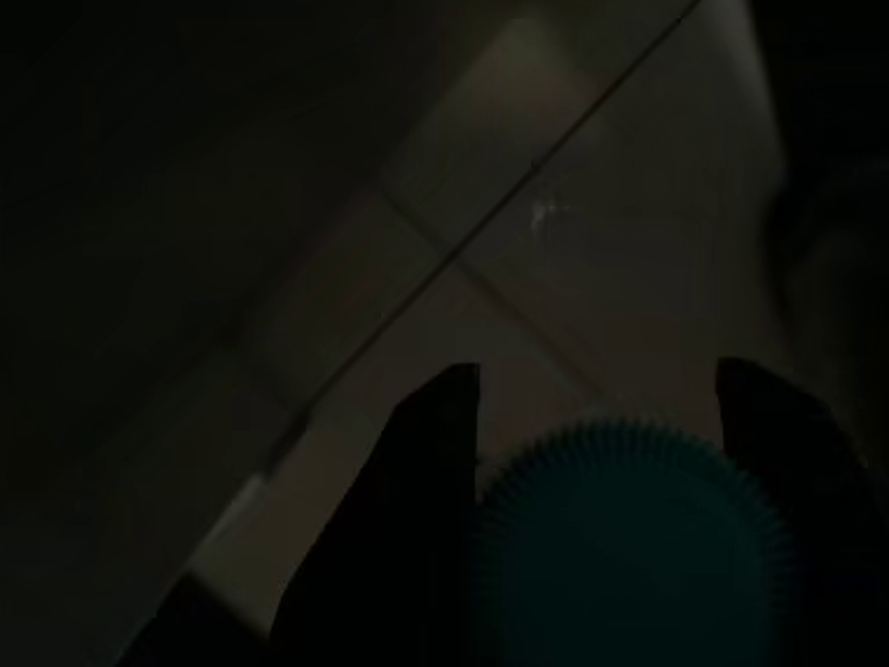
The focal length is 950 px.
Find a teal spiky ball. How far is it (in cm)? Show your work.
Position in the image: (628, 555)
Edges: (470, 589), (782, 626)
Span in the image = sqrt((782 - 470)^2 + (626 - 589)^2) = 314 px
True span: about 2.5 cm
Distance = focal length * true span / span in the image = 950 * 2.5 / 314 = 7.6 cm
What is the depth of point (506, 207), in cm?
63.1
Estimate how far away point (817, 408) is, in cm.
9.1
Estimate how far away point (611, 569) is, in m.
0.076
